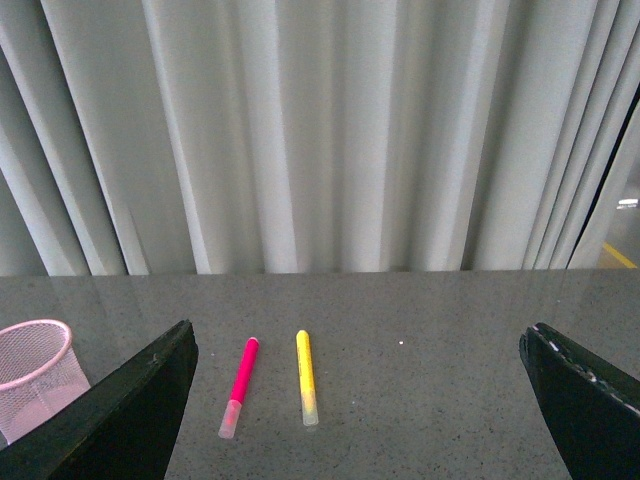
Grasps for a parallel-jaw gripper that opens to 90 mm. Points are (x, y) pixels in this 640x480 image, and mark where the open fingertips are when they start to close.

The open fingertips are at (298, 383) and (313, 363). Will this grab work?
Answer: No

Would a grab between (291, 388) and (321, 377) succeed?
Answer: Yes

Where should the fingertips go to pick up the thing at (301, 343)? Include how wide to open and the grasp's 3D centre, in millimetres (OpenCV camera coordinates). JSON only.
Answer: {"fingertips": [[290, 374], [320, 371]], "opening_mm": 36, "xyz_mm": [-17, 152, 470]}

